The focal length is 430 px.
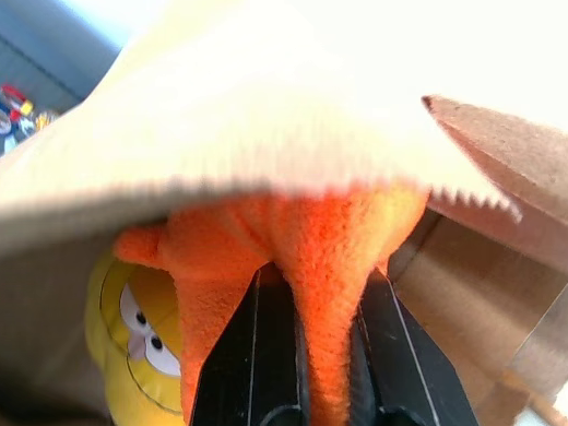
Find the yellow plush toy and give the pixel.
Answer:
[138, 341]

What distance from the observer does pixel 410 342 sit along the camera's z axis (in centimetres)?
6.6

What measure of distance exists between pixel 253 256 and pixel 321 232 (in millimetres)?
26

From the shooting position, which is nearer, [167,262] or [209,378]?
[209,378]

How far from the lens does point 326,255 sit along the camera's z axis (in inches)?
2.71

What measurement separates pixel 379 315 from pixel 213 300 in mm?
54

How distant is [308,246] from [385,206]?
0.014 m

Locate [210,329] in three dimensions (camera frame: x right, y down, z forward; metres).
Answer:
(-0.019, 0.031, 0.112)

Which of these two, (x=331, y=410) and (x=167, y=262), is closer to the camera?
(x=331, y=410)

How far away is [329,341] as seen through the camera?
6.8 centimetres

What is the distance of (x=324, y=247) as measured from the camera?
0.069 meters

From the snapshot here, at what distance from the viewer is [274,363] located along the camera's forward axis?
63 mm

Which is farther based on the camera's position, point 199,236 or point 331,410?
point 199,236

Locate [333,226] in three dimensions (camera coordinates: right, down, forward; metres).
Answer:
(0.008, 0.002, 0.069)

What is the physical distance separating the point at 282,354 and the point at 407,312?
0.86 inches

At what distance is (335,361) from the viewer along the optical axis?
0.223ft

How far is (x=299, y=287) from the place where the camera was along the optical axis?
2.75 inches

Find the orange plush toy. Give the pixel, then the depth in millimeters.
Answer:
(307, 260), 70 millimeters

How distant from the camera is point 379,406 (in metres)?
0.060
